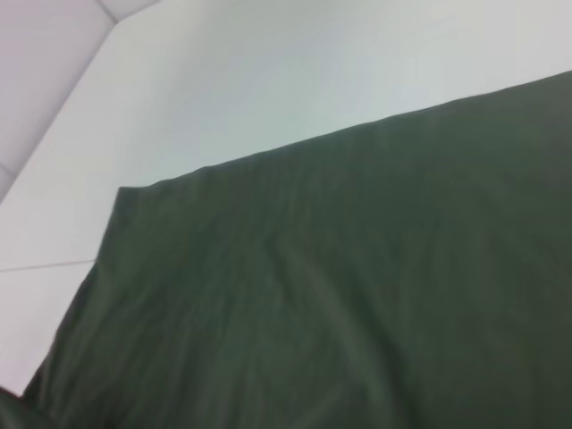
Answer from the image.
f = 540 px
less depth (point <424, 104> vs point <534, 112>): point <534, 112>
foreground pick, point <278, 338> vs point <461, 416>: point <461, 416>
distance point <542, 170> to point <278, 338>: 23.0 centimetres
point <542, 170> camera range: 38.8 centimetres
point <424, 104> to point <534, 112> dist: 10.4 centimetres
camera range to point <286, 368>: 39.9 centimetres
